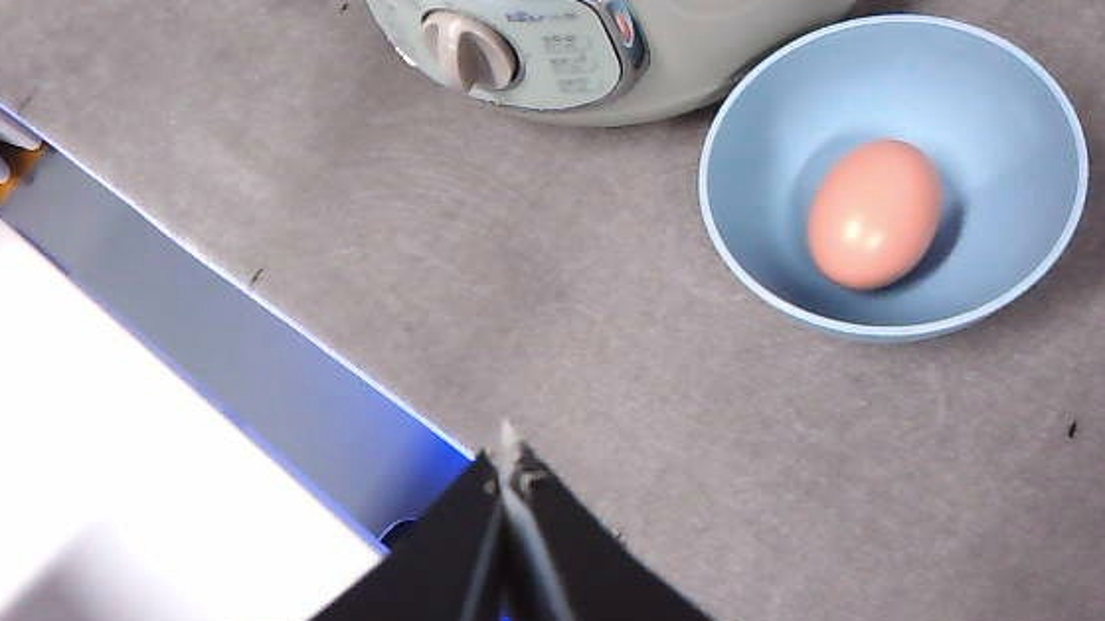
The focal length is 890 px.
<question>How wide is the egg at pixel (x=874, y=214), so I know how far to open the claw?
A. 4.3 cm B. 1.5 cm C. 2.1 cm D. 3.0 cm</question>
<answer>A</answer>
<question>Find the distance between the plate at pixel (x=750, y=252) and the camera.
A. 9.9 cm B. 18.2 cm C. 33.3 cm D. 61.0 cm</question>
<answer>C</answer>
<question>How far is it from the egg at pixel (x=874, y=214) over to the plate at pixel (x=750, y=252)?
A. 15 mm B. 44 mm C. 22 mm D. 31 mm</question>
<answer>B</answer>
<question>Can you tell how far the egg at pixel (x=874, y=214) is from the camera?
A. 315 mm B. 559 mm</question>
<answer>A</answer>
